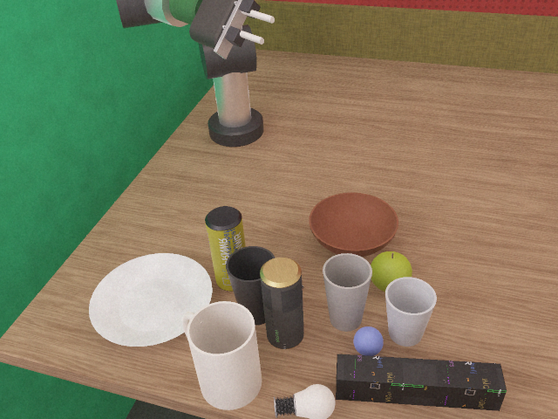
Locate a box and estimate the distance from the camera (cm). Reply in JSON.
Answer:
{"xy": [420, 381], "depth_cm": 67.2}

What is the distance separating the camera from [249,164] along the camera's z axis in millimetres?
1124

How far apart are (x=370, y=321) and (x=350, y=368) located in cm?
12.5

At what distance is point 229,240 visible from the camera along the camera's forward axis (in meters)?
0.791

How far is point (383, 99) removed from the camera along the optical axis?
1.299 meters

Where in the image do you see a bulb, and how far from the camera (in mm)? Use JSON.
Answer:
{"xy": [307, 403], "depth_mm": 670}

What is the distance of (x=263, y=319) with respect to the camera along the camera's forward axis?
0.803m

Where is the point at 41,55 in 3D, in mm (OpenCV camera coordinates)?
(-416, -269, 973)

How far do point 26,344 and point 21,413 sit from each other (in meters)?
0.352

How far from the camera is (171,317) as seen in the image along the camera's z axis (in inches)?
32.47

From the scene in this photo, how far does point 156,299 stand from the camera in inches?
33.58

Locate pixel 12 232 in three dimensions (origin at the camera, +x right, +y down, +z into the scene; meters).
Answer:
(-0.466, 0.040, 0.972)

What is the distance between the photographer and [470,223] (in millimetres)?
954

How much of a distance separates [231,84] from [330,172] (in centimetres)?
26.5

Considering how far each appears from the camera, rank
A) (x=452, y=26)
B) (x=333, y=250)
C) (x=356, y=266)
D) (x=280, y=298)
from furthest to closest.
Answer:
(x=452, y=26), (x=333, y=250), (x=356, y=266), (x=280, y=298)

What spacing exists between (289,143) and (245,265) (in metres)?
0.439

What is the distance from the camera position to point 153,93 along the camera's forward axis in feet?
4.445

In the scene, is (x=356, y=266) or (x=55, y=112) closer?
(x=356, y=266)

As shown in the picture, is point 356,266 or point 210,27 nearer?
point 210,27
